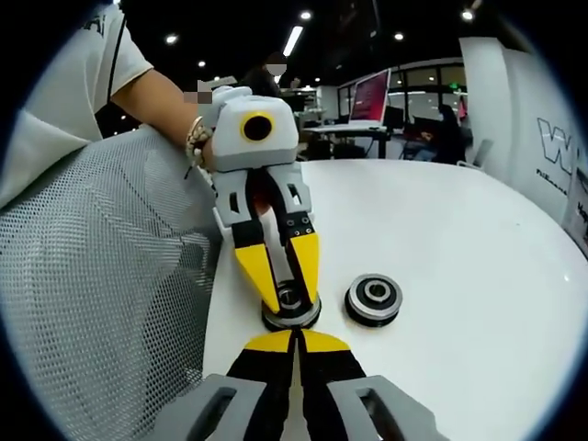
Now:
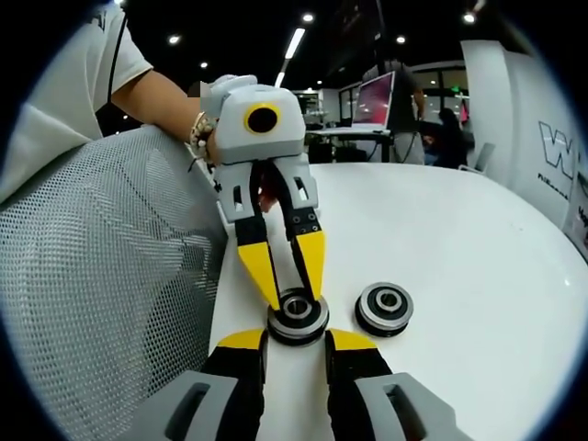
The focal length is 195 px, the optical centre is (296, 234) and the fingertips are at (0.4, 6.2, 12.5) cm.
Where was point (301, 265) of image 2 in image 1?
[296, 264]
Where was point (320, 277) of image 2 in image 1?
[315, 277]
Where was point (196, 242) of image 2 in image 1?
[193, 241]
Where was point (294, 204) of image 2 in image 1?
[287, 209]
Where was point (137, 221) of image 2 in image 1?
[136, 220]
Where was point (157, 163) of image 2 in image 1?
[155, 164]
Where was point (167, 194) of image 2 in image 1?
[166, 193]
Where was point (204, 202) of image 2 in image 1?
[201, 202]
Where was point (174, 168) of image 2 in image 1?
[171, 168]
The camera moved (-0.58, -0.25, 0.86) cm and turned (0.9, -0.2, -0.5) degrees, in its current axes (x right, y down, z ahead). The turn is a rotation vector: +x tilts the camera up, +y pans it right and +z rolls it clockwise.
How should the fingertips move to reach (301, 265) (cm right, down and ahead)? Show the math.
Match in image 1: (296, 264)
Lens distortion: small
With the camera's turn undone = (296, 264) rotated by (-0.9, 0.2, 0.5) degrees = (296, 267)
Shift in x = 296 - 301 = -5 px, too small to triangulate
Estimated depth ≈ 13.9 cm
Right of the camera = (x - centre x) × depth / focal length = (301 - 296) × 13.9 / 195 = 0.4 cm
Down from the camera = (y - centre y) × depth / focal length = (265 - 234) × 13.9 / 195 = 2.2 cm
From the fingertips = (right, down, depth) - fingertips = (0.4, 2.2, 13.9) - (0.4, 6.2, 12.5) = (0.0, -4.0, 1.4) cm
If I closed now, would that point be between the fingertips? no
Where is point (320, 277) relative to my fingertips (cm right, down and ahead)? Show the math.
Match in image 1: (315, 277)
Lens distortion: small
With the camera's turn undone = (315, 277) rotated by (-0.9, 0.2, 0.5) degrees = (315, 280)
Shift in x = 315 - 320 = -5 px, too small to triangulate
Estimated depth ≈ 13.3 cm
Right of the camera = (x - centre x) × depth / focal length = (320 - 296) × 13.3 / 195 = 1.6 cm
Down from the camera = (y - centre y) × depth / focal length = (277 - 234) × 13.3 / 195 = 2.9 cm
From the fingertips = (right, down, depth) - fingertips = (1.6, 2.9, 13.3) - (0.4, 6.2, 12.5) = (1.2, -3.3, 0.8) cm
If I closed now, would that point be between the fingertips? no
